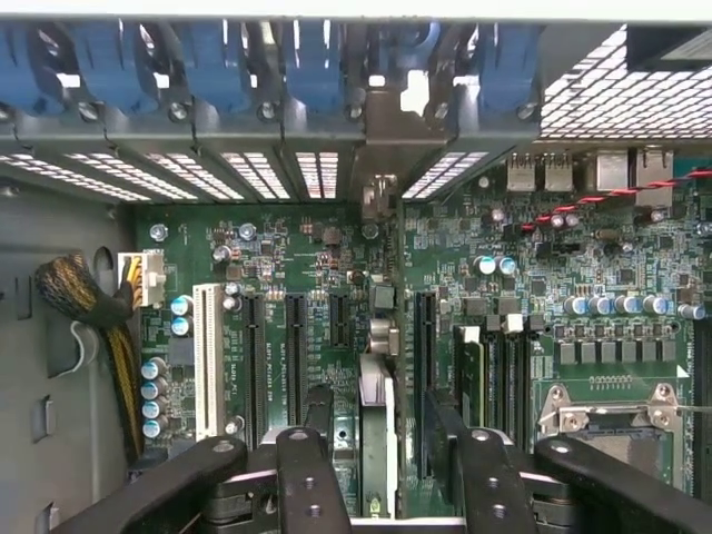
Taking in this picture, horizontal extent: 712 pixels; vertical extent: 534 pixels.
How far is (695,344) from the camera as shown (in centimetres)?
22.0

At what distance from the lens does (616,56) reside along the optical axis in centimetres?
10.0

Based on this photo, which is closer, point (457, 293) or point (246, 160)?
point (246, 160)

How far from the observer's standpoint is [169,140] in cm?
10.4

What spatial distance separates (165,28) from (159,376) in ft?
0.54

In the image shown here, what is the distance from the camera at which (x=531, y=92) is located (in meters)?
0.10

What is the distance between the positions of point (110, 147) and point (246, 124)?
0.119 feet

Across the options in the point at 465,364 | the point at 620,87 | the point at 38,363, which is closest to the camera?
the point at 620,87

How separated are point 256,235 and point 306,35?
0.441 feet

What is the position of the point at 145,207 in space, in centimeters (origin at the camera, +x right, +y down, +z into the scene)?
(-10.0, -3.1, 20.7)

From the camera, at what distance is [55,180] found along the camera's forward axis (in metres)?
0.14

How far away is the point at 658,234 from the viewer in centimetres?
21.9

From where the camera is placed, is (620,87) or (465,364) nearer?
(620,87)

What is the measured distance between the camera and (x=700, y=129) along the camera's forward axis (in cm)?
16.7

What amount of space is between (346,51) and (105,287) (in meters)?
0.15

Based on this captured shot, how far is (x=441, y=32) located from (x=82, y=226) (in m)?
0.15

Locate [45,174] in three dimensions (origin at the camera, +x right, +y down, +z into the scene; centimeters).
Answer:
(-9.4, -3.0, 13.1)

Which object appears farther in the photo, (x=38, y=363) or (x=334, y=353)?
(x=334, y=353)

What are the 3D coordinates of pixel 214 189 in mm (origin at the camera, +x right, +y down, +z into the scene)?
(-55, -32, 171)

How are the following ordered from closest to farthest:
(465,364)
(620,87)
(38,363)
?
(620,87), (38,363), (465,364)

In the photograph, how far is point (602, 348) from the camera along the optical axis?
0.697ft

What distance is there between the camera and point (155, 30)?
8.9cm

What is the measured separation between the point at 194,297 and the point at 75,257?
2.22 inches
